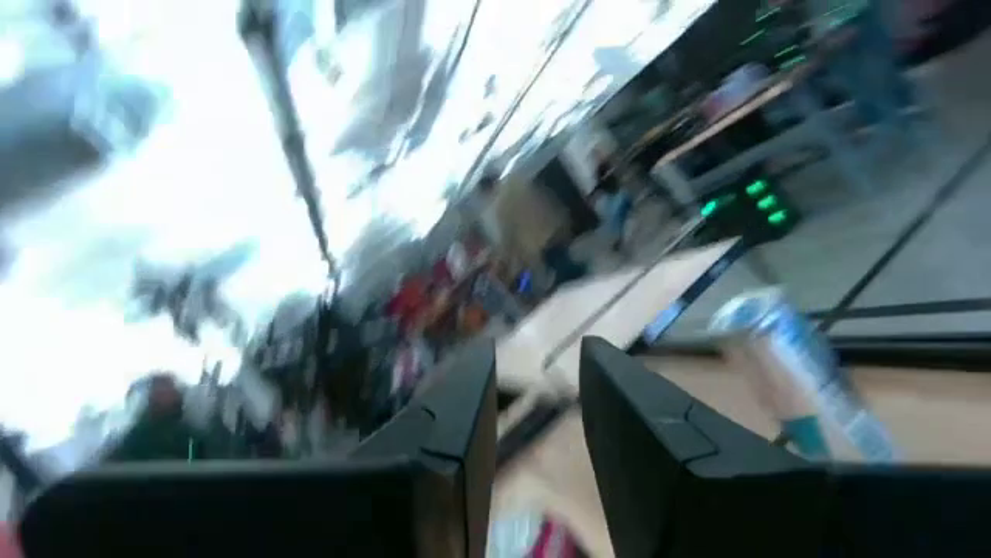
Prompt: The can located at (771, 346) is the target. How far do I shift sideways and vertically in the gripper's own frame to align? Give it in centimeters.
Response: Right 15.7 cm / down 9.1 cm.

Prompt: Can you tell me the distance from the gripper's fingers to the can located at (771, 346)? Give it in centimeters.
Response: Around 25.4 cm.

